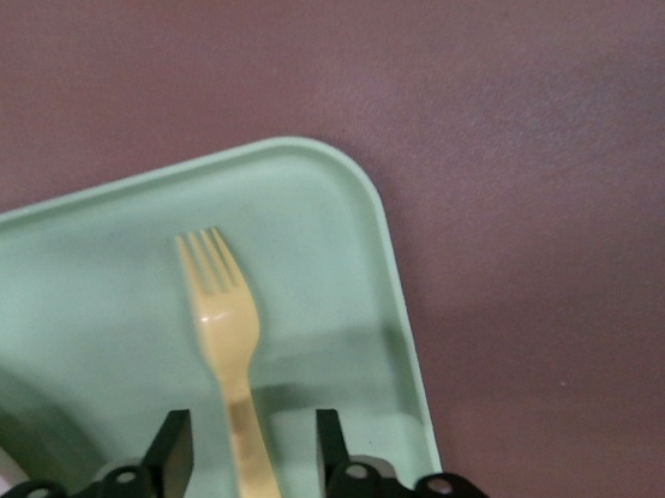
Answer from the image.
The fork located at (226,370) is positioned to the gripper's left.
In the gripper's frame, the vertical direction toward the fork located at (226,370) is up.
